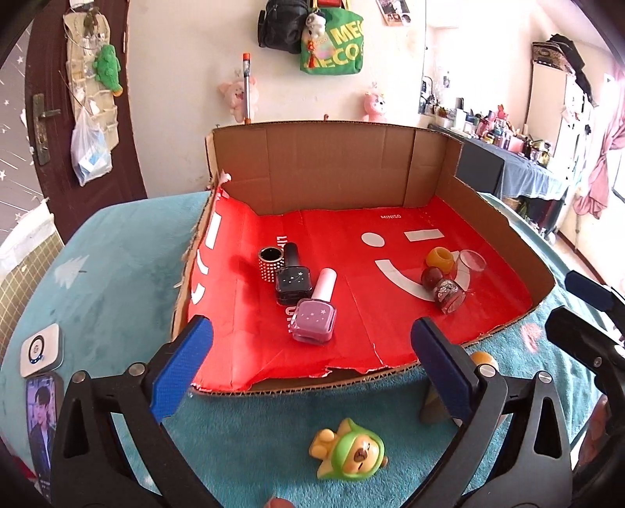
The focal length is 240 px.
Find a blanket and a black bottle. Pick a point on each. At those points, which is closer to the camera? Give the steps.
Blanket: at (117, 254), depth ~ 27.8 cm
Black bottle: at (293, 279), depth ~ 22.6 cm
Comparison: 22.6 < 27.8
Closer to the camera: black bottle
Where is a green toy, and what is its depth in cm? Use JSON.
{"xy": [350, 449], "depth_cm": 10.5}
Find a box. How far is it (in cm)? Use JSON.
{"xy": [336, 168], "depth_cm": 32.5}
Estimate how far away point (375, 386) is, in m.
0.168
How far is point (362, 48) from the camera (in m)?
0.879
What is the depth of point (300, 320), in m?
0.192
